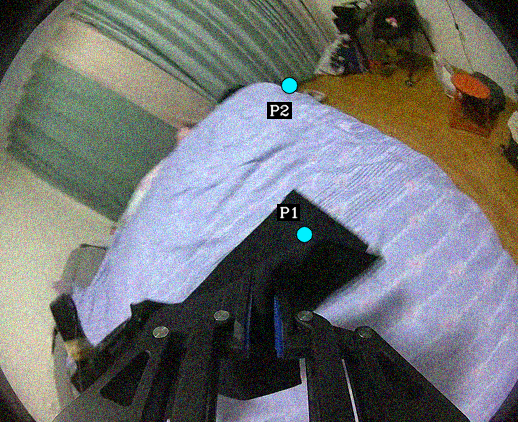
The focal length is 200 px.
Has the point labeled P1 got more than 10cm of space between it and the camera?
yes

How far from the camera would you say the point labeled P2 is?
about 162.8cm

